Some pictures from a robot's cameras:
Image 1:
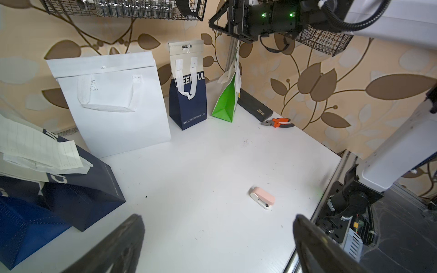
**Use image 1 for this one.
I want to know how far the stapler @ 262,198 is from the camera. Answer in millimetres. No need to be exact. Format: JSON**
{"result_mm": 430}

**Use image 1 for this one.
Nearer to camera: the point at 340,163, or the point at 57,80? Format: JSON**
{"result": "point at 57,80"}

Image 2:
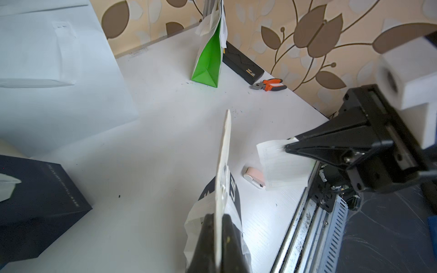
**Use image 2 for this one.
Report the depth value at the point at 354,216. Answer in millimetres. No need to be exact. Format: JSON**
{"result_mm": 427}

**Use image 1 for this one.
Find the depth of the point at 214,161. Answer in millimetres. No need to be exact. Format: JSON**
{"result_mm": 518}

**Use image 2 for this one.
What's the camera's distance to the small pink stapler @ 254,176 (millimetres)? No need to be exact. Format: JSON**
{"result_mm": 395}

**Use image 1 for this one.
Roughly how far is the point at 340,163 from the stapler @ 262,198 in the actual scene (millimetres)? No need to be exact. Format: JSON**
{"result_mm": 404}

